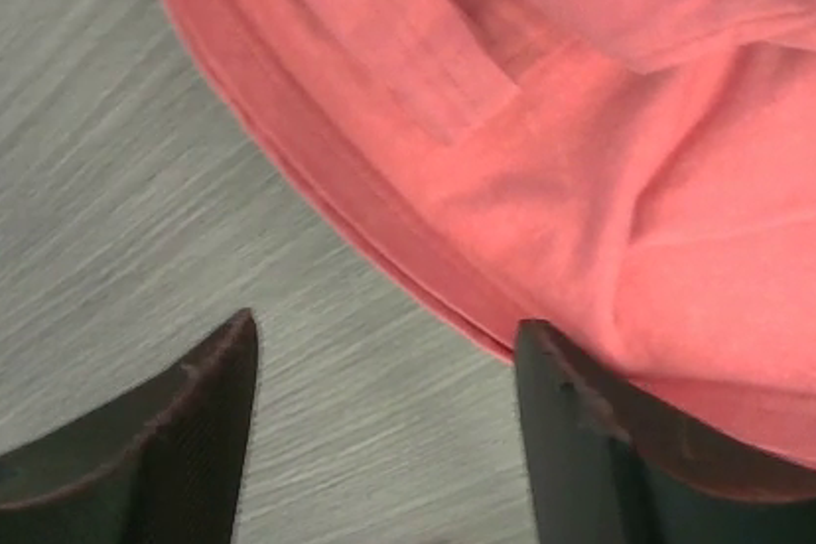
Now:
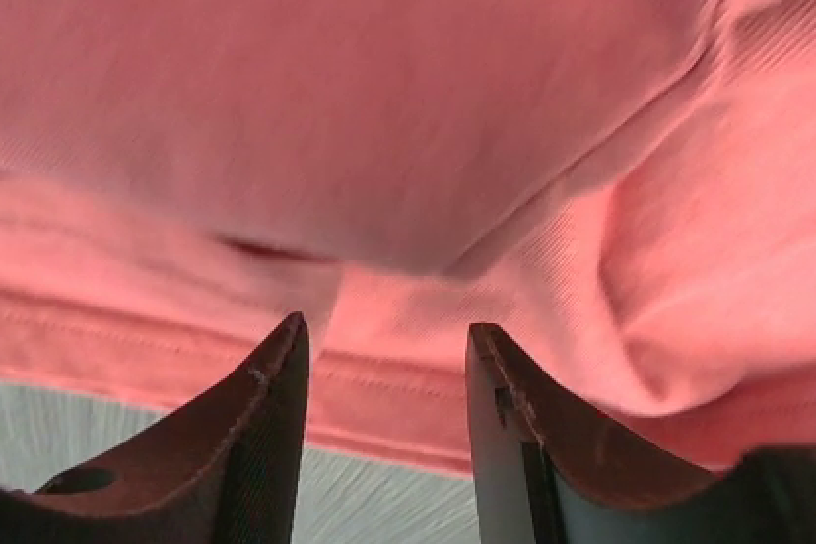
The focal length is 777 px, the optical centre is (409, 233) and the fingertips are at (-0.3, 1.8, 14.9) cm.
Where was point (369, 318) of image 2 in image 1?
[452, 183]
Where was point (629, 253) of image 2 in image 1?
[663, 190]
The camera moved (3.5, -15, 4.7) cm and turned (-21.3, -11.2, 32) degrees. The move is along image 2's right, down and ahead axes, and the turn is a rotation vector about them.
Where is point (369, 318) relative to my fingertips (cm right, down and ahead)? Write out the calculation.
Same point in image 1: (452, 183)
Lens distortion: small
Corrected for the turn = (452, 183) rotated by (21.3, 11.2, -32) degrees = (489, -183)
Shift in y = -183 − 318 = -501 px
Pixels from centre = -183 − 233 = -416 px
Depth = (focal length × move down − pixels from centre × move ahead) ÷ shift = (777 × (-15) − (-416) × 4.7) ÷ (-501) = (-11655 − (-1955.2)) ÷ (-501) = -9699.8 ÷ (-501) = 19.4 cm
Right of the camera = (x − centre x) × depth ÷ focal length = (369 − 409) × 19.4 ÷ 777 = -1.0 cm
Down from the camera = (y − centre y) × depth ÷ focal length = (318 − 233) × 19.4 ÷ 777 = 2.1 cm
From the fingertips = (right, down, depth) − fingertips = (-1.0, 2.1, 19.4) − (-0.3, 1.8, 14.9) = (-0.7, 0.3, 4.5) cm
Between the fingers? no
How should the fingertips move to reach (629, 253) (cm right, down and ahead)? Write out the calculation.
Same point in image 1: (663, 190)
Lens distortion: small
Corrected for the turn = (663, 190) rotated by (21.3, 11.2, -32) degrees = (719, -339)
Shift in y = -339 − 253 = -592 px
Pixels from centre = -339 − 233 = -572 px
Depth = (focal length × move down − pixels from centre × move ahead) ÷ shift = (777 × (-15) − (-572) × 4.7) ÷ (-592) = (-11655 − (-2688.4)) ÷ (-592) = -8966.6 ÷ (-592) = 15.1 cm
Right of the camera = (x − centre x) × depth ÷ focal length = (629 − 409) × 15.1 ÷ 777 = 4.3 cm
Down from the camera = (y − centre y) × depth ÷ focal length = (253 − 233) × 15.1 ÷ 777 = 0.4 cm
From the fingertips = (right, down, depth) − fingertips = (4.3, 0.4, 15.1) − (-0.3, 1.8, 14.9) = (4.6, -1.4, 0.2) cm
Between the fingers? maybe
